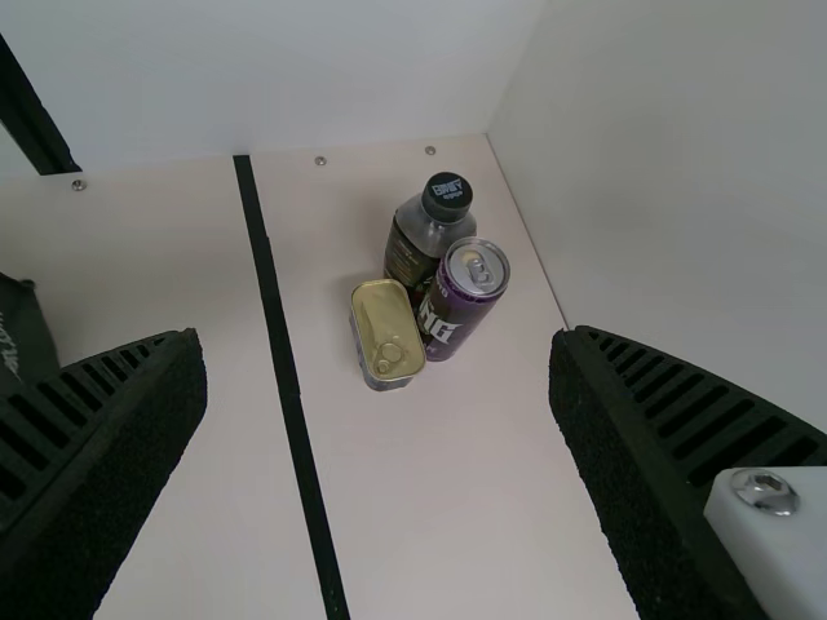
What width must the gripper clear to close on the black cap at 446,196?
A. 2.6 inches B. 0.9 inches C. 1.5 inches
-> C
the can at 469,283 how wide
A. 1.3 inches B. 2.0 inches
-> B
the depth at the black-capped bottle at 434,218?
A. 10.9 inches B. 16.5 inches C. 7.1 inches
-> B
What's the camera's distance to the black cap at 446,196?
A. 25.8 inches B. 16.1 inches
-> B
